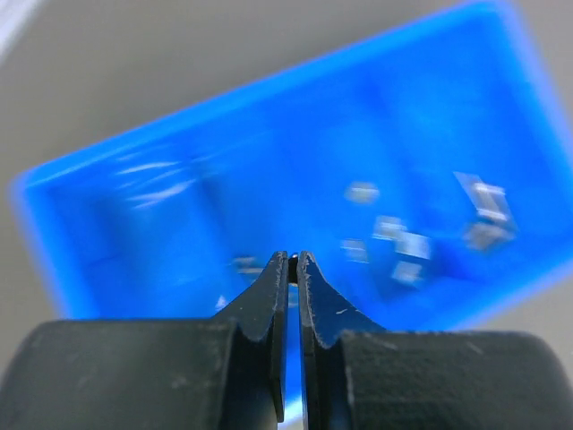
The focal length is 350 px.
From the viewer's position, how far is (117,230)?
0.28 m

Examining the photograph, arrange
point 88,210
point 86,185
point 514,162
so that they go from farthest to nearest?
point 514,162, point 88,210, point 86,185

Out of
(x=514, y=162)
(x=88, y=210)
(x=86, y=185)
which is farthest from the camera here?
(x=514, y=162)

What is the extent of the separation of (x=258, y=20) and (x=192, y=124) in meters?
0.16

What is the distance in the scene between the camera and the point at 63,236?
0.675ft

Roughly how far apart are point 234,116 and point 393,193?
0.515 feet

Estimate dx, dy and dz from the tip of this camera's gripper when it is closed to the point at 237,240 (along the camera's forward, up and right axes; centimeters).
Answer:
(14.4, -0.2, -4.6)

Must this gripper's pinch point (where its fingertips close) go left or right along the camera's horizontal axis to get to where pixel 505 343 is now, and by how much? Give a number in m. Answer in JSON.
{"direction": "right", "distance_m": 0.019}

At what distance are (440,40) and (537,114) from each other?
105mm

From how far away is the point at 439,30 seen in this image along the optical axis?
0.23 m

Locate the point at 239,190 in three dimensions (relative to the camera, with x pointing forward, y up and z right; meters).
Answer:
(0.296, 0.021, -0.044)

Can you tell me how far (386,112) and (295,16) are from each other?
12.1 cm

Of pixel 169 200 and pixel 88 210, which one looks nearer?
pixel 88 210

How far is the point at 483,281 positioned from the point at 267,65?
0.828ft

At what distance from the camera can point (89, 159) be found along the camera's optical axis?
0.21 metres

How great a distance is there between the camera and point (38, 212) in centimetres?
20.3

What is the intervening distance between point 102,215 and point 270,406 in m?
0.26

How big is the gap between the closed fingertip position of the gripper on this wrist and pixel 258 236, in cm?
14.9

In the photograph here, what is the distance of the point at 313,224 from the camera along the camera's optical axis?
0.989 feet

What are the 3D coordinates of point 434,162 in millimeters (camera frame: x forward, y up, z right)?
(318, 48, 131)

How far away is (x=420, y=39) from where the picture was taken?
23.1 centimetres

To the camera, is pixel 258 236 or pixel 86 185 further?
pixel 258 236

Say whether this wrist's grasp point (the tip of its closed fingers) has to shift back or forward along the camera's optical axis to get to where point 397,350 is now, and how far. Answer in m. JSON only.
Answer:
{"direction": "back", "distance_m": 0.117}

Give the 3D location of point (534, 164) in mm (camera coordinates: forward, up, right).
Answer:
(268, 40, 188)

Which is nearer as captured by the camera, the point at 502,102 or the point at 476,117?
the point at 502,102

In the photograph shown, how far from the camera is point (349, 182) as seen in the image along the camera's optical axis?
307 mm

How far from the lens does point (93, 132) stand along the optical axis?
290mm
